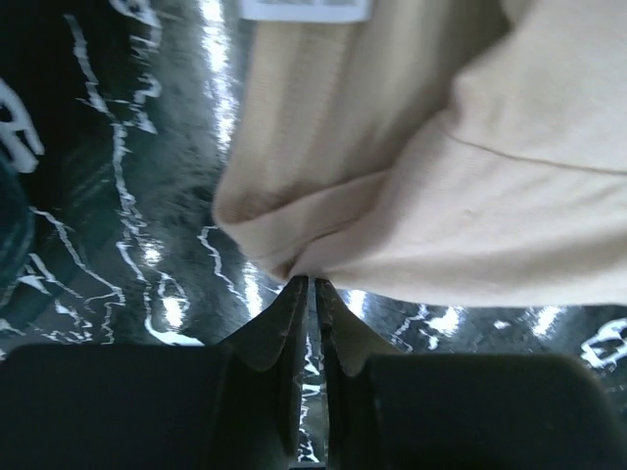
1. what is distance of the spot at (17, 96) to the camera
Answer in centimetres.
About 11.1 centimetres.
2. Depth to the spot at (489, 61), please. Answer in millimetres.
About 88 millimetres.
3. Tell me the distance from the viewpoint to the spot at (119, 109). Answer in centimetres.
About 11.3 centimetres.
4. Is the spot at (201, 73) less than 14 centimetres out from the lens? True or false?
True.
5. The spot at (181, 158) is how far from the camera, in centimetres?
About 12.4 centimetres.
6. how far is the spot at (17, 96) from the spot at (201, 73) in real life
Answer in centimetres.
About 5.6 centimetres.
